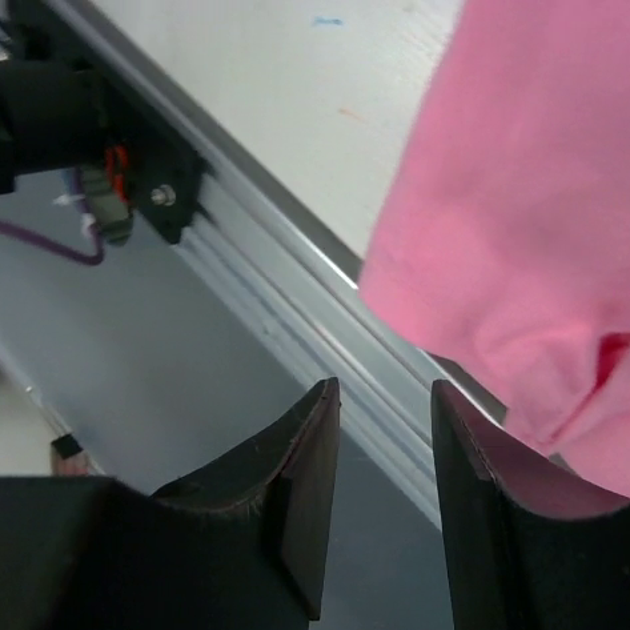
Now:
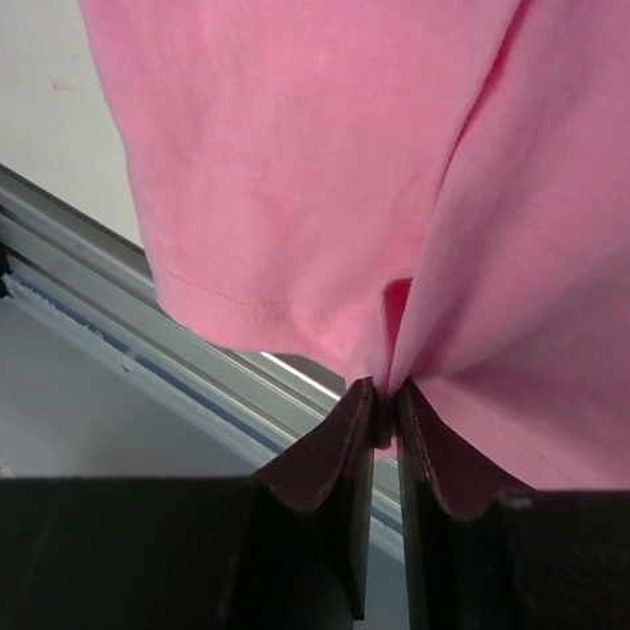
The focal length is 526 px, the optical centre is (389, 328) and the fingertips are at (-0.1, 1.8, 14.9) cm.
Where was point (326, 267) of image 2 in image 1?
[526, 307]
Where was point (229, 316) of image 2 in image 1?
[429, 324]
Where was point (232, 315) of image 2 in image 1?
[432, 323]
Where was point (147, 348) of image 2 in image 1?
[295, 318]
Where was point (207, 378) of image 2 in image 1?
[341, 356]
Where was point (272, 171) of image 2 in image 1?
[516, 233]
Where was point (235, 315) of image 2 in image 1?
[434, 324]
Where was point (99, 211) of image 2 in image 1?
[324, 209]
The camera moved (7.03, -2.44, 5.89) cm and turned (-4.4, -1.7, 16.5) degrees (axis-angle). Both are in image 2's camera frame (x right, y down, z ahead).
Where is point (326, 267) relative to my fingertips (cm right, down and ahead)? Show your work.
Match in image 1: (526, 307)
Lens distortion: small
Corrected for the turn = (526, 307) rotated by (4.4, 1.7, -16.5) degrees = (526, 225)
Shift in x = 526 - 326 = 200 px
Pixels from centre = 526 - 389 = 137 px
Depth = (focal length * move right - pixels from centre * move ahead) / shift = (526 * 7.03 - 137 * 5.89) / 200 = (3697.78 - 806.93) / 200 = 2890.85 / 200 = 14.5 cm
Right of the camera = (x - centre x) * depth / focal length = (326 - 389) * 14.5 / 526 = -1.7 cm
Down from the camera = (y - centre y) * depth / focal length = (267 - 328) * 14.5 / 526 = -1.7 cm
From the fingertips = (right, down, depth) - fingertips = (-1.7, -1.7, 14.5) - (-0.1, 1.8, 14.9) = (-1.6, -3.5, -0.4) cm
Would the fingertips close on that exact spot? no
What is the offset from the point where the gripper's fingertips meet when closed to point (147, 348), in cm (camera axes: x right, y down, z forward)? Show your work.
Match in image 1: (295, 318)
Lens distortion: small
Corrected for the turn = (295, 318) rotated by (4.4, 1.7, -16.5) degrees = (306, 303)
Shift in x = 306 - 147 = 159 px
Pixels from centre = 306 - 389 = -83 px
Depth = (focal length * move right - pixels from centre * move ahead) / shift = (526 * 7.03 - (-83) * 5.89) / 159 = (3697.78 - (-488.87)) / 159 = 4186.65 / 159 = 26.3 cm
Right of the camera = (x - centre x) * depth / focal length = (147 - 389) * 26.3 / 526 = -12.1 cm
Down from the camera = (y - centre y) * depth / focal length = (348 - 328) * 26.3 / 526 = 1.0 cm
From the fingertips = (right, down, depth) - fingertips = (-12.1, 1.0, 26.3) - (-0.1, 1.8, 14.9) = (-12.0, -0.8, 11.4) cm
Would the fingertips close on that exact spot? no
